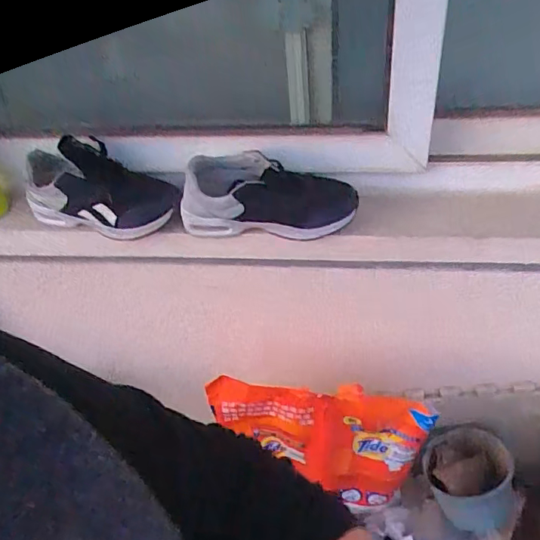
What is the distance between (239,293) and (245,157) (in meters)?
0.22

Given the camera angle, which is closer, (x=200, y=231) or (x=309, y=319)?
(x=200, y=231)

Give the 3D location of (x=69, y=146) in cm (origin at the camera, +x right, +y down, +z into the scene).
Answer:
(-28.5, -17.5, 71.7)

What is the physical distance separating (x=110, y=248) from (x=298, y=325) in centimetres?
32.5

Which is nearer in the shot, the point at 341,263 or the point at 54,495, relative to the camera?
the point at 54,495

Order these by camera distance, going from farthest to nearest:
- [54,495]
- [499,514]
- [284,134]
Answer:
[499,514]
[284,134]
[54,495]

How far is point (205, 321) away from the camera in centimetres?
82.5

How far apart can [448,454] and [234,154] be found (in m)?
0.65

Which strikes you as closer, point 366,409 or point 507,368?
point 366,409

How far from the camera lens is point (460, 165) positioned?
0.68 metres

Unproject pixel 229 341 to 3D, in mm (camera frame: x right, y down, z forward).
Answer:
(-70, 122, 840)

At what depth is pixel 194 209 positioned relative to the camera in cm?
68.4

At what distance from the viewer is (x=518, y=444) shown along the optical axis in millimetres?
911

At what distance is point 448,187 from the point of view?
2.237 feet

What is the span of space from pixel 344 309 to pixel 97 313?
0.41m

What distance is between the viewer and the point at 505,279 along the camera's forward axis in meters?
0.69

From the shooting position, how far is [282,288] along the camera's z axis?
774 millimetres

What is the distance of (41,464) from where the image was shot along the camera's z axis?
208mm

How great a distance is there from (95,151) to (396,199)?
0.43 metres

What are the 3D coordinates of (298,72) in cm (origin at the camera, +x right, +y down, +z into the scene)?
(4.4, -29.9, 75.5)

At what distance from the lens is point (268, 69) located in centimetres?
80.9

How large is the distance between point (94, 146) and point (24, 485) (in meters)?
0.61

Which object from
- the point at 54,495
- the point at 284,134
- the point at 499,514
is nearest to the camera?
the point at 54,495
